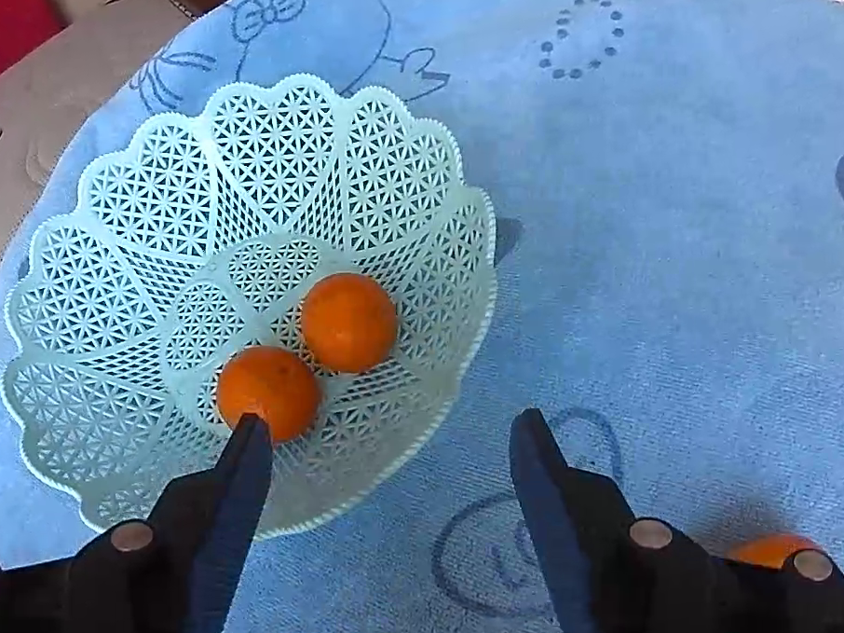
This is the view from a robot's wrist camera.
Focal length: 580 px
Prompt: To set a sponge in the same half of the image as the part of the blue towel at pixel 807,262, should the robot put it in the left or right half?
Response: right

Prompt: If the photo were rotated 180 degrees, which side would the pale mint lattice plastic basket at pixel 197,237 end up on, left or right?
Response: right

